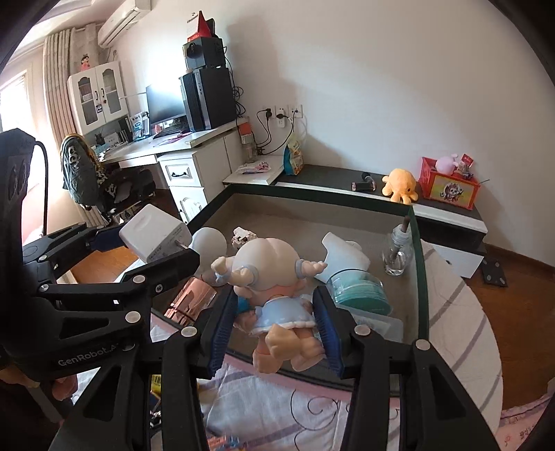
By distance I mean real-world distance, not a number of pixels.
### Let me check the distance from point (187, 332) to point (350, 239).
approx. 26.0 cm

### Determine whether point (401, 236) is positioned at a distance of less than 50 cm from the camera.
yes

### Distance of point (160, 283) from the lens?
approx. 10.4 cm

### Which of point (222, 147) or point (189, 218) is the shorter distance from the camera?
point (222, 147)

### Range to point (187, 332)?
approx. 7.2 cm

